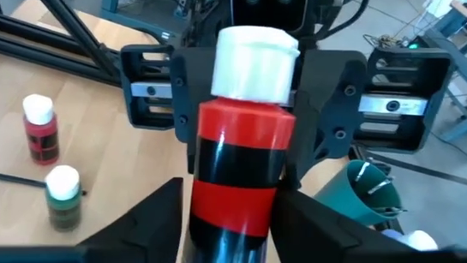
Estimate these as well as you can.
### Please indicate whether the robot's gripper is to the left or right of the red paint bottle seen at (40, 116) in the image.
right

### Horizontally in the photo, is the path from the red paint bottle to the teal cup to the right or to the left?
right

### is the red paint bottle down or up from the teal cup in the frame
up

